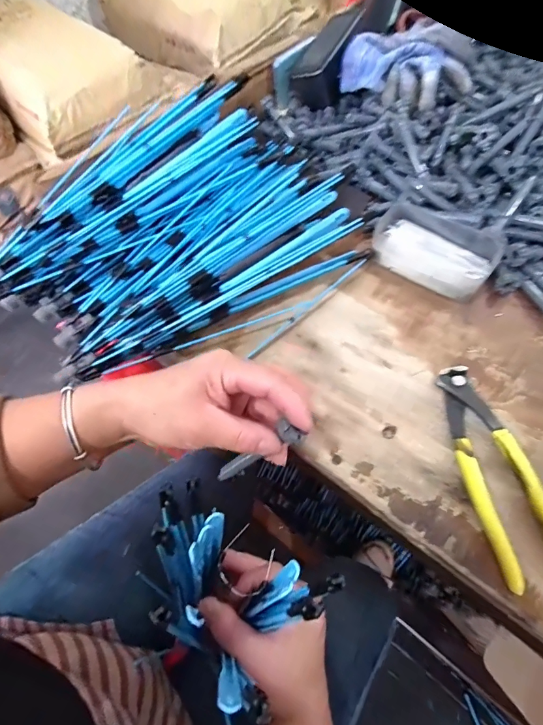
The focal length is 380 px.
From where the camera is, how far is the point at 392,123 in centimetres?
44.8

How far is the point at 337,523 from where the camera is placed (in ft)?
2.45

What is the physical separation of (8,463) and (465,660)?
97.7 cm

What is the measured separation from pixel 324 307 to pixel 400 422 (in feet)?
0.45

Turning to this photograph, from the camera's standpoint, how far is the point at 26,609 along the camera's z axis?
14.44 inches

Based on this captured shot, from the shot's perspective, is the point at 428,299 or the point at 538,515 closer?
the point at 538,515

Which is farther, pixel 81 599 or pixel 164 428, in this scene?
pixel 81 599

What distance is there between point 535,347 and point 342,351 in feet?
0.58

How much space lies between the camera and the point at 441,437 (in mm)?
314

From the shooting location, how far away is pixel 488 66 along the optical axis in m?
0.52

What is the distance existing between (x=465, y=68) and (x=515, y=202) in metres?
0.20

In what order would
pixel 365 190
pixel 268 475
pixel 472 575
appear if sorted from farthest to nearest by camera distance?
pixel 268 475
pixel 365 190
pixel 472 575

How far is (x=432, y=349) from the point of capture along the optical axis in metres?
0.36

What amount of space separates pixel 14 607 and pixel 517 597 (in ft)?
1.43

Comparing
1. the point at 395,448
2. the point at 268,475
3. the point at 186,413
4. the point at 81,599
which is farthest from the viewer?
the point at 268,475

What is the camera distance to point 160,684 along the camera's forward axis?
329mm

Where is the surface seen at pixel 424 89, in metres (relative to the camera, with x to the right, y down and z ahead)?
(0.180, -0.320, 0.450)

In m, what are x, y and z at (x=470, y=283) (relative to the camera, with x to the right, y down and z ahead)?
(0.197, -0.078, 0.379)

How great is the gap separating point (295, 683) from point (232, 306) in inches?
11.53

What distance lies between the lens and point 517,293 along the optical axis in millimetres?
398

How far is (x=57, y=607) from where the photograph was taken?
1.214 feet

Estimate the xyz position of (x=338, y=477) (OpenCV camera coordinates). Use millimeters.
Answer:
(53, 92, 305)

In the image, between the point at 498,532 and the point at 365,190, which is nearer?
the point at 498,532
